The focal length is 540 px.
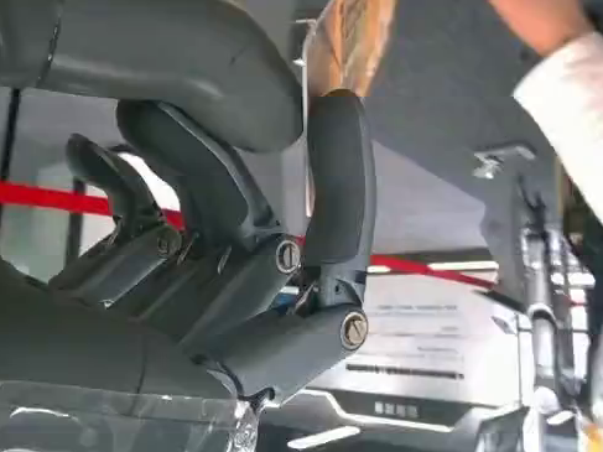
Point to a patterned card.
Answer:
[358,11]

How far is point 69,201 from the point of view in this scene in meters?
1.298

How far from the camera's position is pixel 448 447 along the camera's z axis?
684.4cm

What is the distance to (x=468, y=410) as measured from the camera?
22.190 feet

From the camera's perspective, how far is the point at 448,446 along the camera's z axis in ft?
22.464

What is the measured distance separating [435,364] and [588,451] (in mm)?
5659

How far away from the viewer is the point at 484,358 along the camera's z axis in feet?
22.135

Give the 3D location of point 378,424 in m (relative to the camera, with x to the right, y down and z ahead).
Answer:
(1.062, 2.729, 7.365)

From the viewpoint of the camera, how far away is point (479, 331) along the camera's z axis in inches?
267.25

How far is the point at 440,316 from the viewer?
7.080 metres

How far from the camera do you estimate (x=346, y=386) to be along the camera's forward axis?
7.716 meters

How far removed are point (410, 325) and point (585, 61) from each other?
693.6 cm

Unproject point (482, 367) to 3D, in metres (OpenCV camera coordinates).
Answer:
(2.302, 1.796, 6.752)
